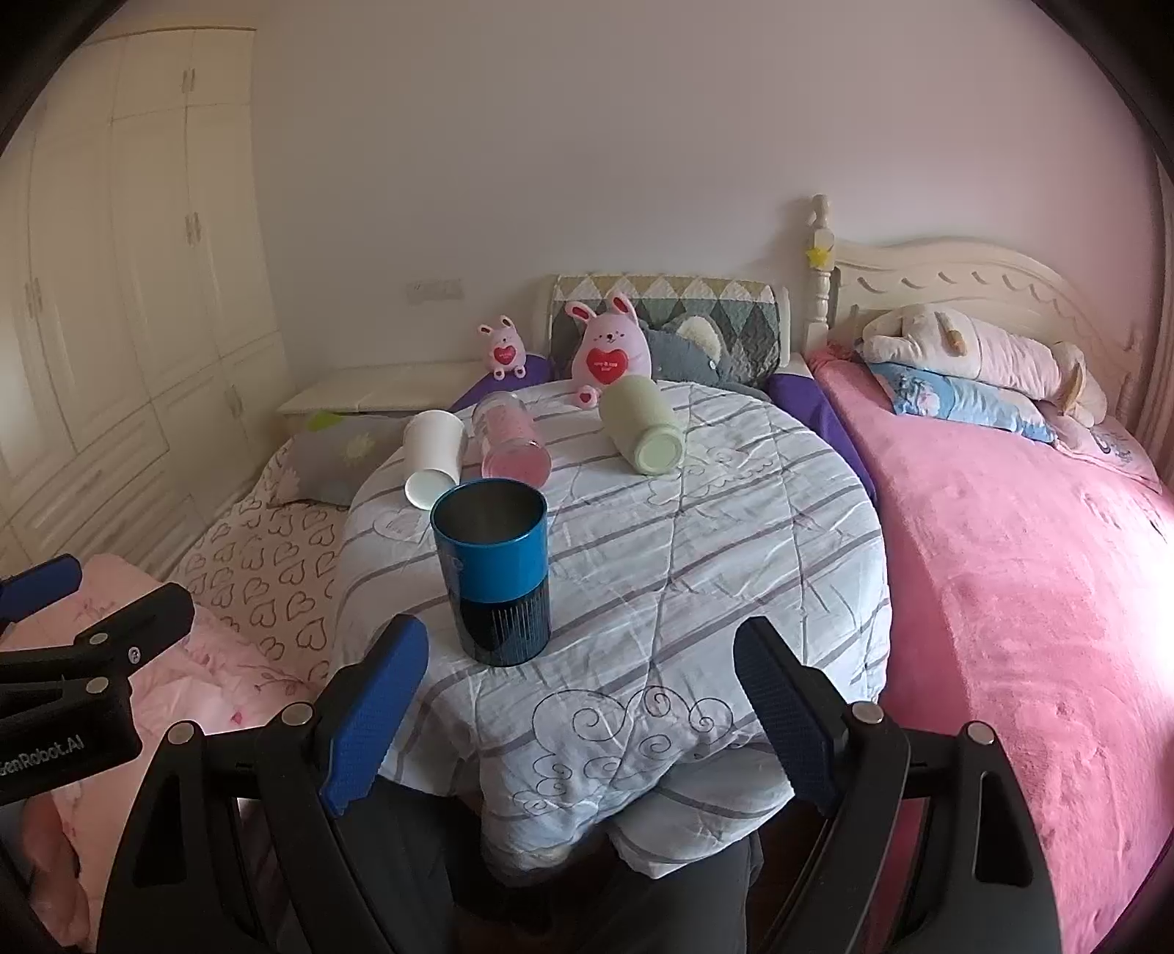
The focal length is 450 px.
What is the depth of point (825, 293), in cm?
113.6
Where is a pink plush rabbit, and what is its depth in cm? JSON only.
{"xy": [613, 349], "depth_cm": 60.1}
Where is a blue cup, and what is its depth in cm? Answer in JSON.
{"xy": [486, 525], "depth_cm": 27.6}
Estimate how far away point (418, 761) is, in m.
0.374
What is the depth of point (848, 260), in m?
1.051
